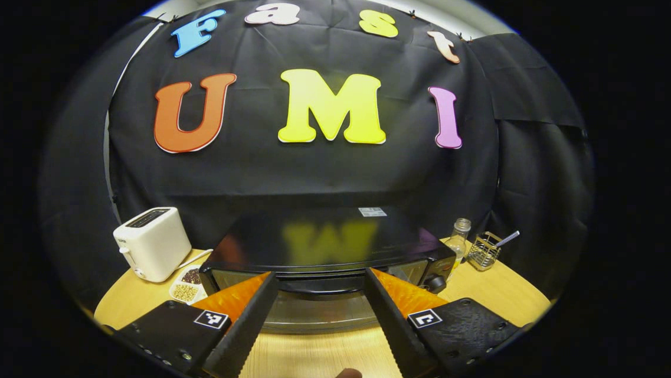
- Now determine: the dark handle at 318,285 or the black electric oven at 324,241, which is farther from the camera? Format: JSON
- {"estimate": "black electric oven"}
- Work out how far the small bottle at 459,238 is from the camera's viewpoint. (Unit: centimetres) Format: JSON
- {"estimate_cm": 31.6}
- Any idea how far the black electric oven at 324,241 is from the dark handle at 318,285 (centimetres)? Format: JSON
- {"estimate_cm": 8.5}
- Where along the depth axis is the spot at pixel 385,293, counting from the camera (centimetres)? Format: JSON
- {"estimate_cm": 10.0}
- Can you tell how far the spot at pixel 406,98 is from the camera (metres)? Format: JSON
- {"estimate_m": 0.567}
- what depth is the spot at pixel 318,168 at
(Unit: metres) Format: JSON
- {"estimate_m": 0.554}
